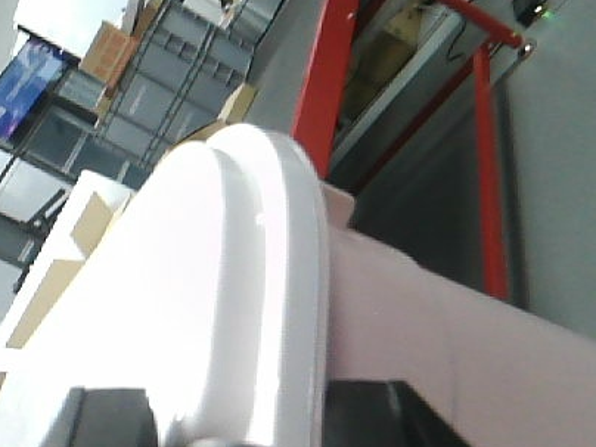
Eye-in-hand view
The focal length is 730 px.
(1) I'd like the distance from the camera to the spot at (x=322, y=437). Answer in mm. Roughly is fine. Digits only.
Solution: 100
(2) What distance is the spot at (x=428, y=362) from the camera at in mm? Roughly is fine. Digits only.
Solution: 144
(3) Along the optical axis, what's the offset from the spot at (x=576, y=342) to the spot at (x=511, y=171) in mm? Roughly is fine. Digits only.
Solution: 2032
